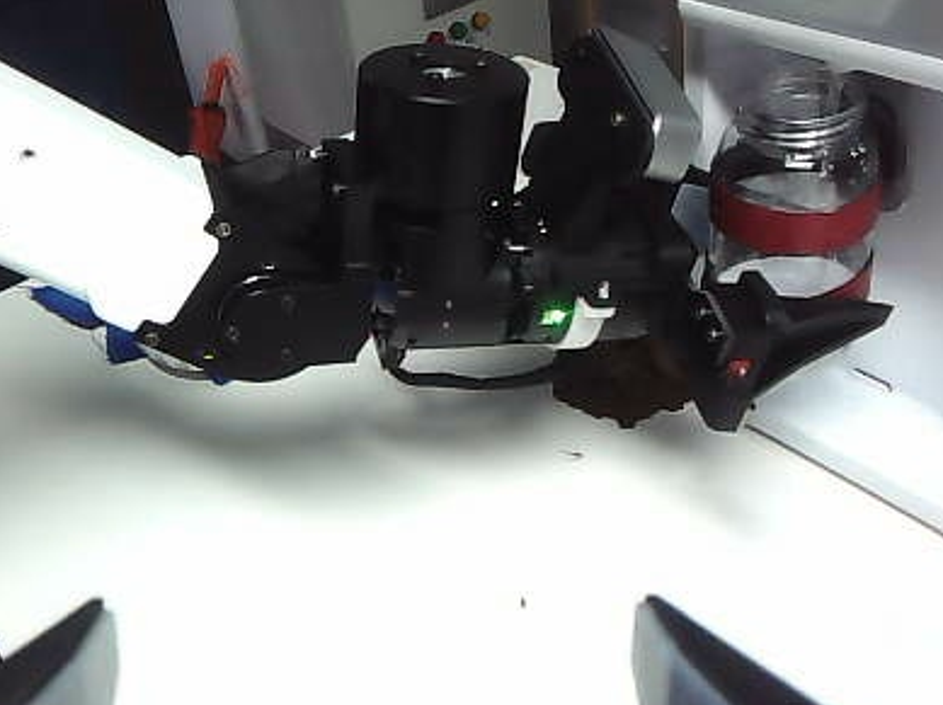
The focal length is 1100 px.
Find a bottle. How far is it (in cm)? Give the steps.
Position in the image: (793, 170)
Edge pixels: (796, 69), (796, 296)
Apparent span = 296 - 69 = 227 px
Real span ≈ 9.1 cm
Depth = focal length × real span / apparent span = 1100 × 9.1 / 227 = 44.1 cm
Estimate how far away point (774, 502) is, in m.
0.519
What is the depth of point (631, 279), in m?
0.432
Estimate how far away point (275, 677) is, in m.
0.489
